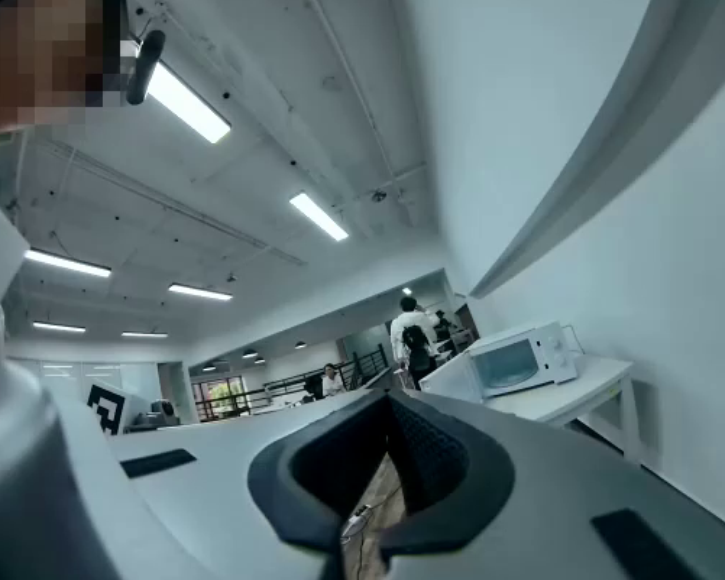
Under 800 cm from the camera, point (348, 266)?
Yes.
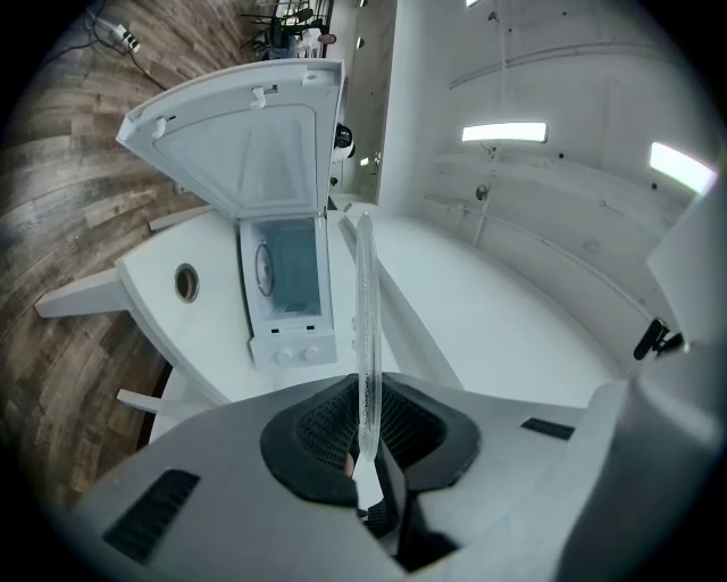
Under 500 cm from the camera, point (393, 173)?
Yes.
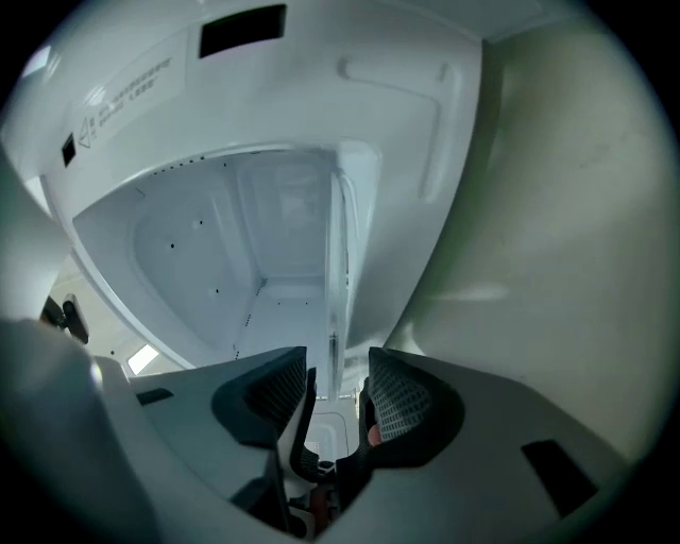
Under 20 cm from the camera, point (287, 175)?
No.
